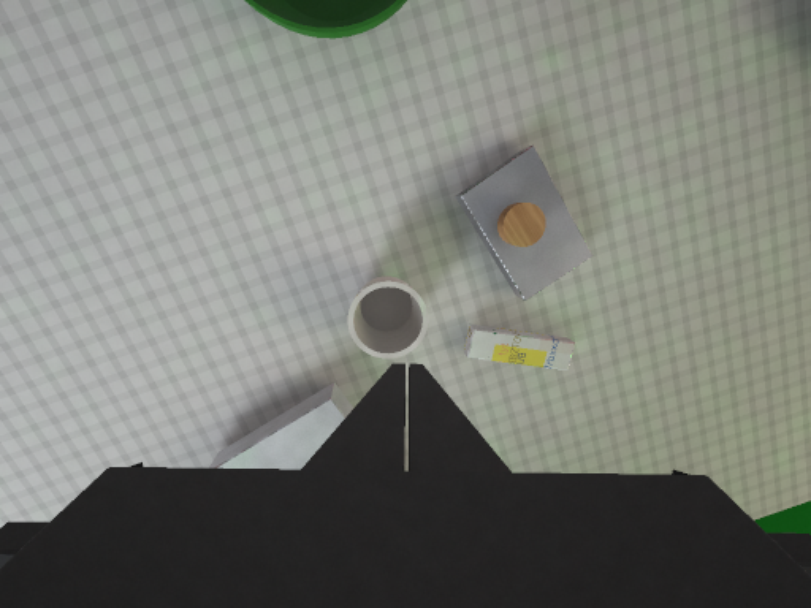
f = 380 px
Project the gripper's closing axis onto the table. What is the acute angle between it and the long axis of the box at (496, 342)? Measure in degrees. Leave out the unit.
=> 9
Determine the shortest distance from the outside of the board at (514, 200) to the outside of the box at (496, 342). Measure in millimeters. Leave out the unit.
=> 21
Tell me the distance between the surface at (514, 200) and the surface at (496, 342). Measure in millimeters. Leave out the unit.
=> 81
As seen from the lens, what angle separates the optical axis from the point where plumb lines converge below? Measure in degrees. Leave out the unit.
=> 15
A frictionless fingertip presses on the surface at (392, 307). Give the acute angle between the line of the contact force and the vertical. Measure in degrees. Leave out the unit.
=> 0
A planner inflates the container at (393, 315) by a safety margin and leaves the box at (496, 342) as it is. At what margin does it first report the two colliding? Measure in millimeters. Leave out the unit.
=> 33
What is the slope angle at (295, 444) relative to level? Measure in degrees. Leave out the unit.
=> 0
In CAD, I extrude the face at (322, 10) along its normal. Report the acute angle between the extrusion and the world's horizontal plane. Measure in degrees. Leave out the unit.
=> 89
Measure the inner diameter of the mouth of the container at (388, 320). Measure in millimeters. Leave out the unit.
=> 35
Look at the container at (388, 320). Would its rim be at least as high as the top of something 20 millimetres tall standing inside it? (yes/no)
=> Yes
